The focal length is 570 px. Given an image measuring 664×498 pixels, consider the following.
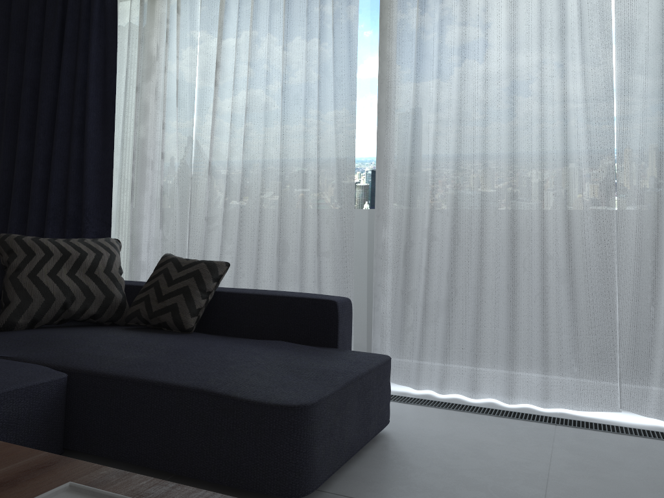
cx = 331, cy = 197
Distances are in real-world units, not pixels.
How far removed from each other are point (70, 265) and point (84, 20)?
2083 millimetres

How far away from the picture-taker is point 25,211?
4119 millimetres

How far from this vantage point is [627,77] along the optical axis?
2621mm

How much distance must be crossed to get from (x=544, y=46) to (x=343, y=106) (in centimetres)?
110

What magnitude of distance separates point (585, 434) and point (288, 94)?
227 centimetres

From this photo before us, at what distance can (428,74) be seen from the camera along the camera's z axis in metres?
3.02

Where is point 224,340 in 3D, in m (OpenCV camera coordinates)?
(-0.45, 0.60, 2.40)

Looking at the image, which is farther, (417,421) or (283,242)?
(283,242)

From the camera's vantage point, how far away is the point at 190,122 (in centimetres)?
365

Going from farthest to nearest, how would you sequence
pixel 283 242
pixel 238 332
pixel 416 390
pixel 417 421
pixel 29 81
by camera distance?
pixel 29 81
pixel 283 242
pixel 416 390
pixel 238 332
pixel 417 421

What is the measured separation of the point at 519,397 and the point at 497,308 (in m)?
0.42

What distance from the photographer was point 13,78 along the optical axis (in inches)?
167

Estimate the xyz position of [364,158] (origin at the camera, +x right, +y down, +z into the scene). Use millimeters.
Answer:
(188, -225, 3282)

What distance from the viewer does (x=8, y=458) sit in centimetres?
103

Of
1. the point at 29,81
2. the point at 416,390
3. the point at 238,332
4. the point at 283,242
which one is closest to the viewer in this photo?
the point at 238,332

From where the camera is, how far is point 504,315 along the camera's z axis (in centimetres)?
276

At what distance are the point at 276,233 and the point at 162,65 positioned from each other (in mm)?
1416

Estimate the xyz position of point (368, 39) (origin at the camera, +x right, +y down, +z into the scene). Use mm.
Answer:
(213, -920, 3334)

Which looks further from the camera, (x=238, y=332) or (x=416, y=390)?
(x=416, y=390)

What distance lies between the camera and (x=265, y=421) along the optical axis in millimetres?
1617

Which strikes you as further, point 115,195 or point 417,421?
point 115,195

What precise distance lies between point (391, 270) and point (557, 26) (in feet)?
4.77

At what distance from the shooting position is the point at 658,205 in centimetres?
249
